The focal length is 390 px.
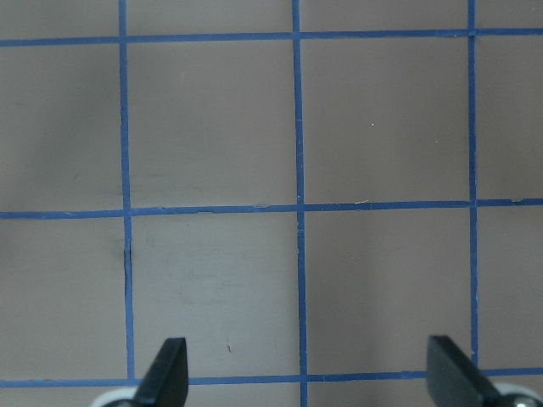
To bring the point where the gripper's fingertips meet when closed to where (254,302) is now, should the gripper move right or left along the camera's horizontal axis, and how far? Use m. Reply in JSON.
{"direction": "left", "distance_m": 0.041}

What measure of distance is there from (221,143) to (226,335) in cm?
26.6

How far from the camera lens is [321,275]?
1.785 feet

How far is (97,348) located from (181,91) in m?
0.38

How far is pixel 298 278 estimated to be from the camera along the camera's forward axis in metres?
0.54

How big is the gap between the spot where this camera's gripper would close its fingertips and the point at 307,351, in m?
0.41

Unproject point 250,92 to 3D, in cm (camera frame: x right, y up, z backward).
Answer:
(-3.4, 15.2, -54.1)

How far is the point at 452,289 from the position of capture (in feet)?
1.79

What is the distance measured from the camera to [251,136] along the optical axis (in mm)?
542

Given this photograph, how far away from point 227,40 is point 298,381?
0.48 meters

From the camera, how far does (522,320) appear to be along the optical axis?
54.5 cm

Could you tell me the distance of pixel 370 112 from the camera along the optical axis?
1.777 feet

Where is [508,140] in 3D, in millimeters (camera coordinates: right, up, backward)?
(323, 87, -542)

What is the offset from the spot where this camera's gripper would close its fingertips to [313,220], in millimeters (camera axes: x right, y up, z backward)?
(41, 34, -383)

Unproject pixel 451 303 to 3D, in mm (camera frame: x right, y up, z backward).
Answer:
(245, -141, -545)

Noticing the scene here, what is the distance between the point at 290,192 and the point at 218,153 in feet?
0.37

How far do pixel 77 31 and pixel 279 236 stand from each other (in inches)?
15.64

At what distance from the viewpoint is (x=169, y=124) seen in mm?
541

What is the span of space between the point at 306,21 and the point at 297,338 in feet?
1.44

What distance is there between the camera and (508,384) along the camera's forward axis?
54.6 cm

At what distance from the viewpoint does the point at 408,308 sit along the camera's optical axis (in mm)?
545

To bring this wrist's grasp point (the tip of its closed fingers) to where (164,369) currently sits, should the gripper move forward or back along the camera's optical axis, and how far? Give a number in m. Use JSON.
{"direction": "back", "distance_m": 0.039}
